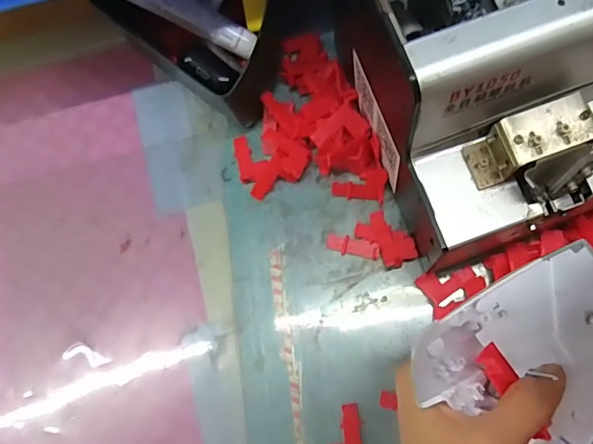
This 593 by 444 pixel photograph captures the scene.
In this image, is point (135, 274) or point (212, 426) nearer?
point (212, 426)

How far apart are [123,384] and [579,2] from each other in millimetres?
336

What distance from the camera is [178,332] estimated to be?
321 millimetres

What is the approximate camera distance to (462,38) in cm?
18.6

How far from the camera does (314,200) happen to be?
0.333 metres

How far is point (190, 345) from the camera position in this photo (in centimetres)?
31.8

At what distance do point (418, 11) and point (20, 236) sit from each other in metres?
0.311

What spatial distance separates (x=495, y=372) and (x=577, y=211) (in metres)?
0.148

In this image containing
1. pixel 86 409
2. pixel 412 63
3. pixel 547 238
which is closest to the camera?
pixel 412 63

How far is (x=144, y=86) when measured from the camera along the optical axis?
37.5 centimetres

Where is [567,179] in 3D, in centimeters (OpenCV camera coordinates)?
(14.0, -2.2, 22.5)

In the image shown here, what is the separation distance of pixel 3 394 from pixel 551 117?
14.84 inches

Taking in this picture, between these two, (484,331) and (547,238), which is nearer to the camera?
(484,331)

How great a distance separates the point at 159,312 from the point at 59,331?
0.220 feet

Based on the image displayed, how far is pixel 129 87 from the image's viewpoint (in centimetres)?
37.7

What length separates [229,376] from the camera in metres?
0.308

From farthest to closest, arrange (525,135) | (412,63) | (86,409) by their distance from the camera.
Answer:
(86,409)
(525,135)
(412,63)

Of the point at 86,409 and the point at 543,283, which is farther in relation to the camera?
the point at 86,409

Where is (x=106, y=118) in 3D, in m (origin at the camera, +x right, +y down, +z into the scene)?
(-0.140, -0.077, 0.373)

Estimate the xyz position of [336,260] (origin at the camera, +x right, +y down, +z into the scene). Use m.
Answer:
(0.028, 0.027, 0.318)

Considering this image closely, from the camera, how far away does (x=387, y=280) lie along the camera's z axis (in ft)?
1.017

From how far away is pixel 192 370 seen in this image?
0.314 metres

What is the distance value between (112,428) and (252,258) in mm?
143
